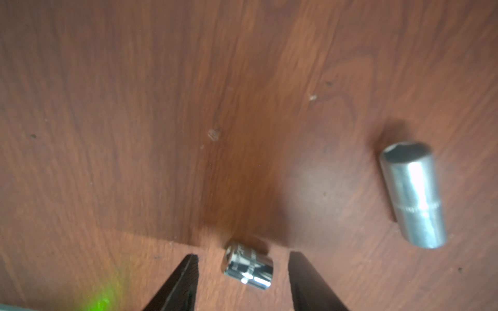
Physically, the long socket at (412, 193) is about 5 cm in length.
The long socket at (412, 193) and the short socket at (248, 267) sit about 8 cm from each other.
The depth of the desktop at (134, 107) is 8 cm.
Of the short socket at (248, 267) and the long socket at (412, 193), the shallower in depth is the long socket.
